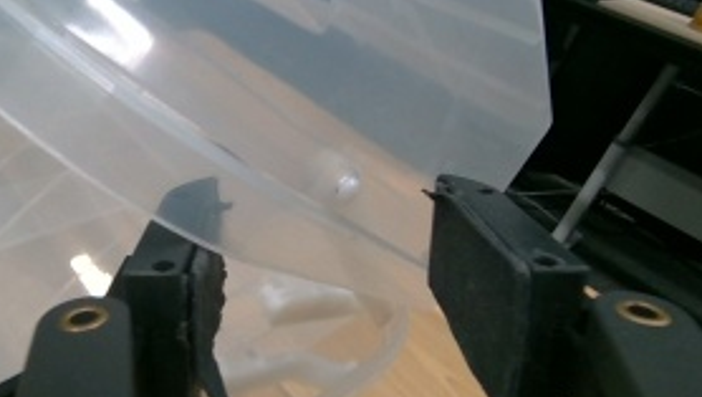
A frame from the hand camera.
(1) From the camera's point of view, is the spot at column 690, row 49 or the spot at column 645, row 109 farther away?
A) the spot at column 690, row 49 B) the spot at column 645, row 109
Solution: B
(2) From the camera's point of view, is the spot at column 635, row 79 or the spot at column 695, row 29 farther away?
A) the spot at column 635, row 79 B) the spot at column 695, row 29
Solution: A
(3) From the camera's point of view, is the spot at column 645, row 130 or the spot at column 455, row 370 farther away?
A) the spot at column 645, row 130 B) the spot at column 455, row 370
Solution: A
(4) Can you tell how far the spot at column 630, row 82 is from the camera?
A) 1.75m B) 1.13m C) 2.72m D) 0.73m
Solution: A
